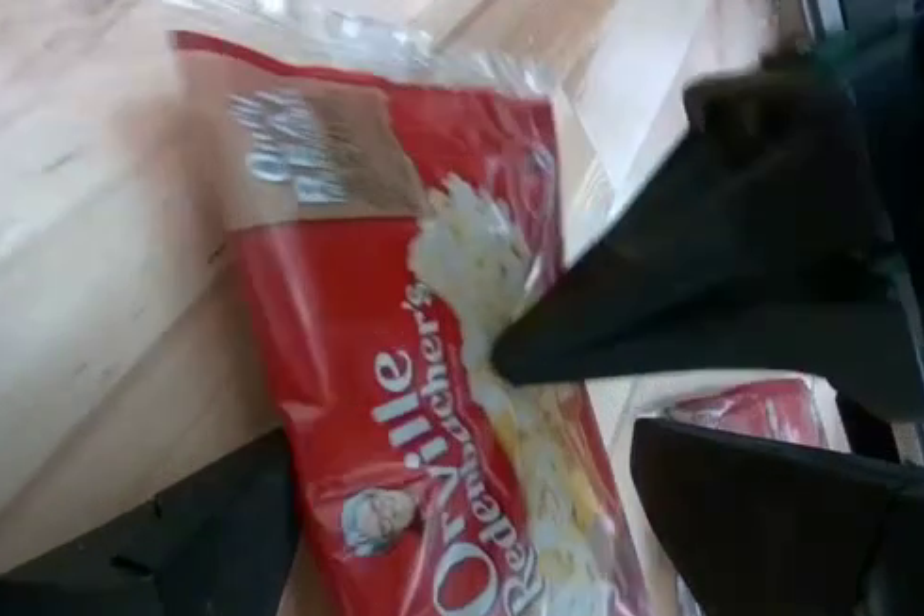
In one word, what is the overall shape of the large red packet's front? Rectangular
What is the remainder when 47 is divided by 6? The remainder is 5.
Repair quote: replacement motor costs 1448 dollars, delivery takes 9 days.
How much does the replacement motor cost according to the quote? The replacement motor costs 1448 dollars.
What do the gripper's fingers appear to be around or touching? They are around a red packet of Orville Redenbacher's popcorn, though it isn't clear that they have gripped it.
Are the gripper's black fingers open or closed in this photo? The gripper is open, with its fingers spread apart.
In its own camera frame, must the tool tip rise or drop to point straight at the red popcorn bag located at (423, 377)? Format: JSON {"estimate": "up"}
